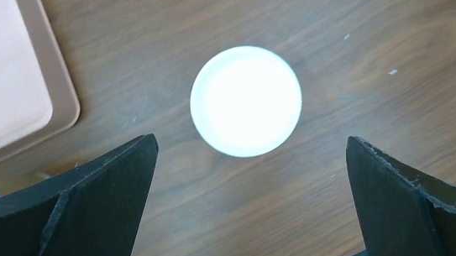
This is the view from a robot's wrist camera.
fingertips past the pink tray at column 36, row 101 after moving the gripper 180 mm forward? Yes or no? yes
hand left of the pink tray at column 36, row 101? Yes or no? no
